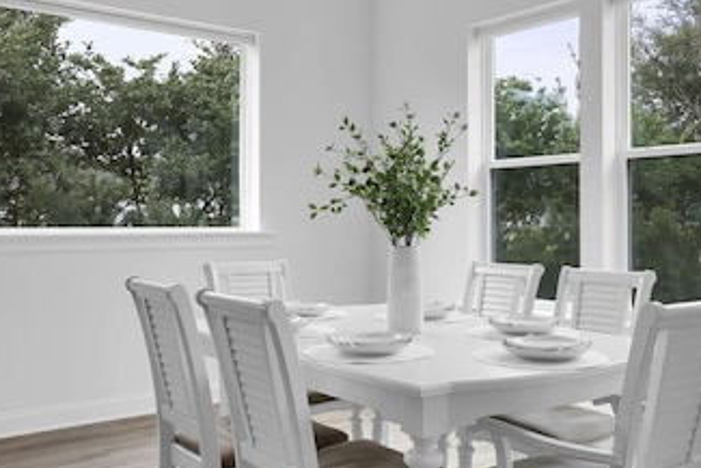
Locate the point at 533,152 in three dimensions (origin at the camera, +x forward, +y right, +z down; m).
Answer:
(4.68, 1.06, -0.47)

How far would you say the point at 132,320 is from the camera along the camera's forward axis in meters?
4.69

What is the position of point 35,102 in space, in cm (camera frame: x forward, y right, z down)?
(446, -166, -70)

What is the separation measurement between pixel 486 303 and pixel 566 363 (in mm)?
1379

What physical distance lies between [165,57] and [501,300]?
2597 mm

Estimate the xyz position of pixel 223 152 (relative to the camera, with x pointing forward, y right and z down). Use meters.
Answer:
(5.15, -0.78, -0.51)

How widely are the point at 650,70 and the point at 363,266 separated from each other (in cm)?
241

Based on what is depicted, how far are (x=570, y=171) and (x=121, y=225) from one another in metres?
2.52

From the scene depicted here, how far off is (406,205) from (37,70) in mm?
2730

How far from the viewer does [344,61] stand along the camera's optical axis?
18.2 ft

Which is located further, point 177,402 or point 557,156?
point 557,156

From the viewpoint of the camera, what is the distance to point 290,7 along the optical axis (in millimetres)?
5287

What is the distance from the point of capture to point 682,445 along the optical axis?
1938mm

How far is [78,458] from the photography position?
3.91 metres

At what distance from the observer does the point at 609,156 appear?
4.12m

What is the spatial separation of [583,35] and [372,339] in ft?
8.60

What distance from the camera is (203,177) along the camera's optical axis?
506cm

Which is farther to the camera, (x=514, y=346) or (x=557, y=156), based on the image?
(x=557, y=156)

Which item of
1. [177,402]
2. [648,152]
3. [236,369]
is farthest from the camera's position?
[648,152]

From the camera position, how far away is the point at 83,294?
455 centimetres

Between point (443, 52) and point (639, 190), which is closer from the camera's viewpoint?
point (639, 190)

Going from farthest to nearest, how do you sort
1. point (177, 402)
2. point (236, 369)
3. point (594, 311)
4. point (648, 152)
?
point (648, 152)
point (594, 311)
point (177, 402)
point (236, 369)

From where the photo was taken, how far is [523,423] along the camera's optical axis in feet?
8.83
